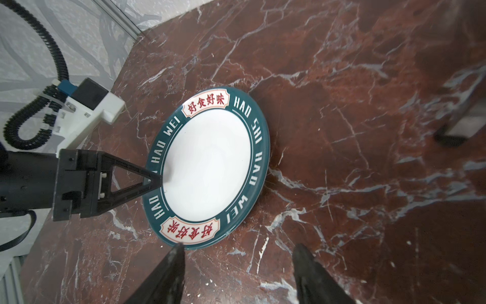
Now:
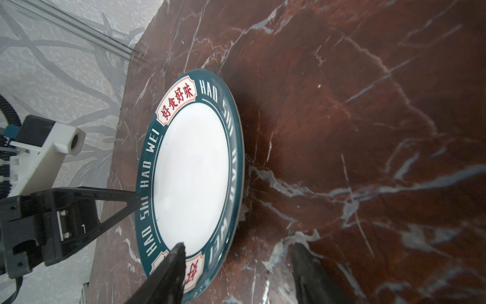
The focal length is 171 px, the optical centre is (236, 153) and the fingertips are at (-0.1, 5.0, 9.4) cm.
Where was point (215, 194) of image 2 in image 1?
[233, 179]
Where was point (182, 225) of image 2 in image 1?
[193, 198]
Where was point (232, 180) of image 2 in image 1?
[253, 172]
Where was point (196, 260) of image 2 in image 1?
[210, 223]
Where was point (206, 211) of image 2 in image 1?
[223, 190]
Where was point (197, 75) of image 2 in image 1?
[234, 92]
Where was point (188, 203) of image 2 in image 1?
[205, 182]
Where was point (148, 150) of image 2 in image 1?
[165, 132]
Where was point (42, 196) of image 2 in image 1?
[87, 155]
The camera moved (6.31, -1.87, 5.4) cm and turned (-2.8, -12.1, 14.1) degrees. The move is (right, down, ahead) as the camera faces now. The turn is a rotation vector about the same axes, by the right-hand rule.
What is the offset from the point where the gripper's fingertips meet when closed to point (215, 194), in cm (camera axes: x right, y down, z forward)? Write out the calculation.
Same point in image 1: (233, 179)
Lens distortion: small
With the camera's turn undone = (233, 179) rotated by (2.8, 12.1, -14.1) degrees = (275, 167)
Disparity in x = 275 - 215 = 60 px
Pixels from centre = 275 - 236 = 39 px
Depth = (focal length * move right - pixels from centre * move ahead) / disparity = (171 * 6.31 - 39 * 5.4) / 60 = (1079.01 - 210.6) / 60 = 868.41 / 60 = 14.5 cm
Right of the camera: about -1.8 cm
Down from the camera: about 3.3 cm
Offset = (right, down, depth) - fingertips = (-1.8, 3.3, 14.5) - (-0.1, 5.0, 9.4) = (-1.7, -1.7, 5.1) cm
Between the fingers? no
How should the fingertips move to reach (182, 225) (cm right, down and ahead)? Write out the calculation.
Same point in image 1: (193, 198)
Lens distortion: small
With the camera's turn undone = (193, 198) rotated by (2.8, 12.1, -14.1) degrees = (241, 193)
Disparity in x = 241 - 182 = 59 px
Pixels from centre = 241 - 236 = 5 px
Depth = (focal length * move right - pixels from centre * move ahead) / disparity = (171 * 6.31 - 5 * 5.4) / 59 = (1079.01 - 27) / 59 = 1052.01 / 59 = 17.8 cm
Right of the camera: about -5.7 cm
Down from the camera: about 7.0 cm
Offset = (right, down, depth) - fingertips = (-5.7, 7.0, 17.8) - (-0.1, 5.0, 9.4) = (-5.6, 2.0, 8.4) cm
Between the fingers? no
